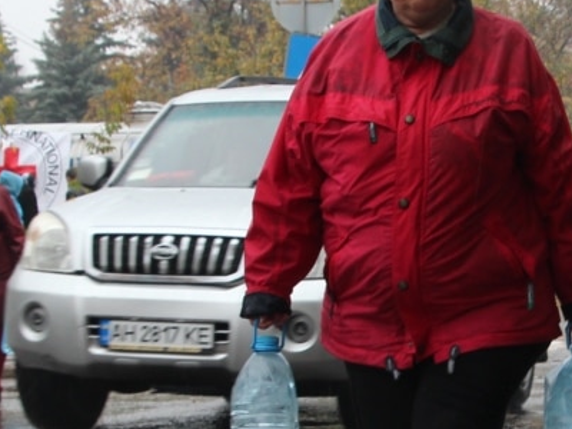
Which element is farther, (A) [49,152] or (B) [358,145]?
(A) [49,152]

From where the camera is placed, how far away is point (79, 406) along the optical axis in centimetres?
1202

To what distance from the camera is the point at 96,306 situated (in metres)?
11.0

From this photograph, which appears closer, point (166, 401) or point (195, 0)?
point (166, 401)

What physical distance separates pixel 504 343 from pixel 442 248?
0.95 feet

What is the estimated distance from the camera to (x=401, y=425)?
5385 mm

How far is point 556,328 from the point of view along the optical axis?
5307 mm

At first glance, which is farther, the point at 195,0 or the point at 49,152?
the point at 195,0

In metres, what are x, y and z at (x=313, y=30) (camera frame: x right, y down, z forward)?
(0.24, -1.58, 18.00)

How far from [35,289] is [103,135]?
14.9 m

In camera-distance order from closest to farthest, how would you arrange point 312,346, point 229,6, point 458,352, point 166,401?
point 458,352 → point 312,346 → point 166,401 → point 229,6

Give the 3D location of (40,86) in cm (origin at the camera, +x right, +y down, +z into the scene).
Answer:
(-924, -483, 8033)

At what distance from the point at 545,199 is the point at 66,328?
239 inches

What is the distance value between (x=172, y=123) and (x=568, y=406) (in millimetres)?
6141

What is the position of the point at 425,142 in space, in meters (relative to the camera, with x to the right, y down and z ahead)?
(0.34, -0.18, 5.14)

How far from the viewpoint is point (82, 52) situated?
262 ft

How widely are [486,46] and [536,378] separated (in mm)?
11062

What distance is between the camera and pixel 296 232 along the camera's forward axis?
5.45 metres

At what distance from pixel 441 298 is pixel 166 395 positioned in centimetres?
1097

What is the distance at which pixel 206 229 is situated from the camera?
1101 cm

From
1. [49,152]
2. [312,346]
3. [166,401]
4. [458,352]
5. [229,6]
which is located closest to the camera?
[458,352]

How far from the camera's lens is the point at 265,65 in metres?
46.3

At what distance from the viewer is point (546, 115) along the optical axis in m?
5.20
